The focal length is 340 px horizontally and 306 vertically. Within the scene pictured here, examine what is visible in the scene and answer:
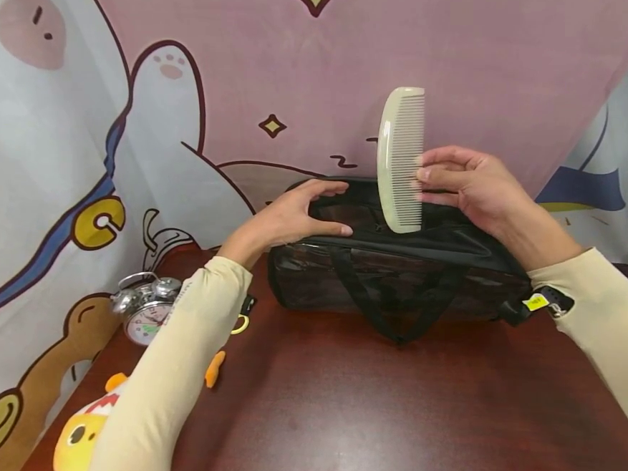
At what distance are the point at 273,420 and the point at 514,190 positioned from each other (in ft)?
1.518

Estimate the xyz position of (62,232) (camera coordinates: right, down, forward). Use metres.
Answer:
(-0.347, -0.004, 0.478)

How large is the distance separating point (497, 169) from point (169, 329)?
1.313ft

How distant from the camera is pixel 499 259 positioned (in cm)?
39.5

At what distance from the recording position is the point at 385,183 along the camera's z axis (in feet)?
1.385

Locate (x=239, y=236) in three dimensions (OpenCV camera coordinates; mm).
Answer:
(-88, 1, 402)

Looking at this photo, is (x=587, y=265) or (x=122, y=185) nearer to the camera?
(x=587, y=265)

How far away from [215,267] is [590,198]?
0.581 meters

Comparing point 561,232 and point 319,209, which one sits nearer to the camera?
point 561,232

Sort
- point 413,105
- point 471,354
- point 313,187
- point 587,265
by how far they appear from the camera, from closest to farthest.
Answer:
1. point 587,265
2. point 413,105
3. point 313,187
4. point 471,354

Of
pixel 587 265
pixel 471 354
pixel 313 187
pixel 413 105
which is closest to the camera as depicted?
pixel 587 265

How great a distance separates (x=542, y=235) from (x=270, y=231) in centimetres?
29.2

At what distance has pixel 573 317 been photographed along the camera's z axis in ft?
1.012

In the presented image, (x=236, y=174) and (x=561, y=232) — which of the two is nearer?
(x=561, y=232)

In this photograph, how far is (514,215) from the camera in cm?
34.5

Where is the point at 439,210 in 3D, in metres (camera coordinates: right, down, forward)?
(0.175, -0.038, 0.462)

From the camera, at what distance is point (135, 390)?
0.333 metres

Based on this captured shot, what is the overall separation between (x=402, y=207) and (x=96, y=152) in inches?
17.33

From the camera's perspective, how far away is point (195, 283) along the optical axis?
0.370 meters

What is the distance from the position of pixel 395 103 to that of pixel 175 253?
2.084ft

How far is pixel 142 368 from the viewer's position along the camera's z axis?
0.345 m

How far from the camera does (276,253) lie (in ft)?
1.553

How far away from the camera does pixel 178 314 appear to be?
14.06 inches
